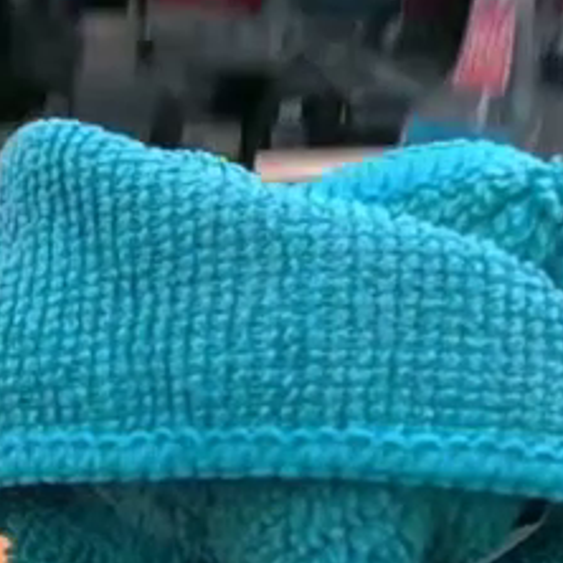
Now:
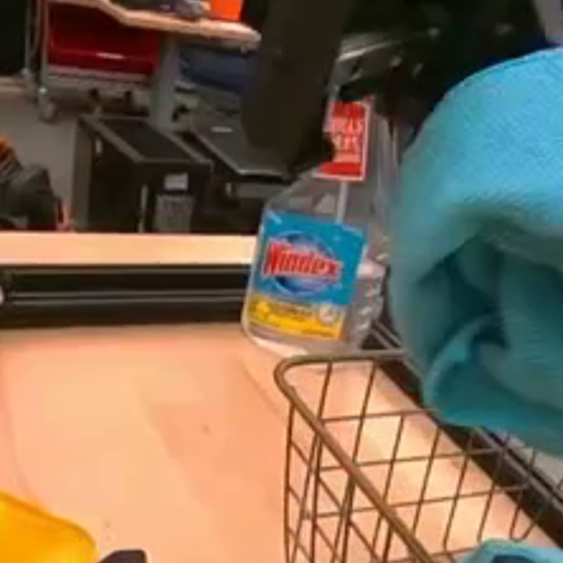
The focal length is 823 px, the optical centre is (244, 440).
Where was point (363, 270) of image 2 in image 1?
hidden
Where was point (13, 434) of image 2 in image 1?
hidden
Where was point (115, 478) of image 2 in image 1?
hidden
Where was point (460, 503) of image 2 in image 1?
out of view
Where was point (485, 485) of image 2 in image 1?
out of view
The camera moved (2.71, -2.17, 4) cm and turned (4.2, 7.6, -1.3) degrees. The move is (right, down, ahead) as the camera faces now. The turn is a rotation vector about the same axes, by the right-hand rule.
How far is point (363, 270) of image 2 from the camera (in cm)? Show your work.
Same point in image 1: hidden, so can't triangulate
Depth ≈ 57.9 cm
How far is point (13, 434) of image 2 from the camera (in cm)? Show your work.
Same point in image 1: hidden, so can't triangulate
Depth ≈ 49.5 cm
